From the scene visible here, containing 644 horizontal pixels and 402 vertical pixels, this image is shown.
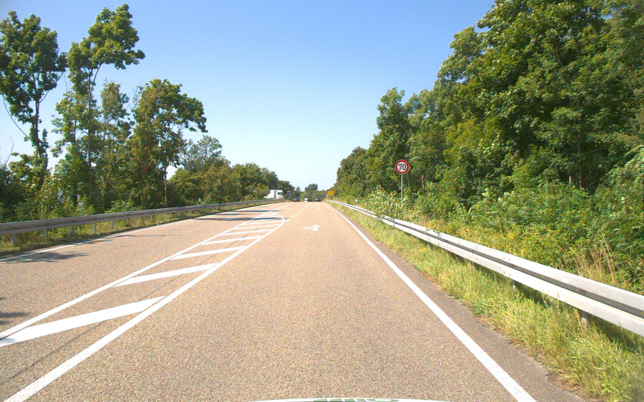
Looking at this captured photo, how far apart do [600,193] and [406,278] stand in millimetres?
3950

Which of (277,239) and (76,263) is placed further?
(277,239)

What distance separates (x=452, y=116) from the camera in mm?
41921

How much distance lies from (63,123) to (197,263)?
3156 centimetres

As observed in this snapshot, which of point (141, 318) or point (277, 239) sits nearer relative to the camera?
point (141, 318)

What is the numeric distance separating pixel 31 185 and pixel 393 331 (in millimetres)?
28872

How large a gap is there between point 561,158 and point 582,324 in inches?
607

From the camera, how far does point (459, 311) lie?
730 centimetres

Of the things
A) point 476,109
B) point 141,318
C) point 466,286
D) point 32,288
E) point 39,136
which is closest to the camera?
point 141,318

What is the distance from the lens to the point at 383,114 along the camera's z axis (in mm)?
41911

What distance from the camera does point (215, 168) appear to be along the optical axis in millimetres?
77251

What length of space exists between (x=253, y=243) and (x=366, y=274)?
7.72 m

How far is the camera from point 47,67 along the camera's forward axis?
112 ft

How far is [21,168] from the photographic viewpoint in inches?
1150

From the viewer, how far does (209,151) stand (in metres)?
76.6

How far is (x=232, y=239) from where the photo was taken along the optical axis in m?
19.1

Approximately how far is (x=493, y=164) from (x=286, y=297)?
1717 centimetres

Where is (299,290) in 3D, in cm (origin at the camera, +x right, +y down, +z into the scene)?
(-46, 145, 888)

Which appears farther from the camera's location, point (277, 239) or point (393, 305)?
point (277, 239)

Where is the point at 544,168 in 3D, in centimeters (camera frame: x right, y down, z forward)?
(885, -116, 2205)

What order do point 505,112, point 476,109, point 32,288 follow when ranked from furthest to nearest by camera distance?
1. point 476,109
2. point 505,112
3. point 32,288

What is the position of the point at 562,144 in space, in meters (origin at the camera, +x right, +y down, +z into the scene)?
(8.25, -1.79, 18.98)

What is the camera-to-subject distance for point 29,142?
1328 inches
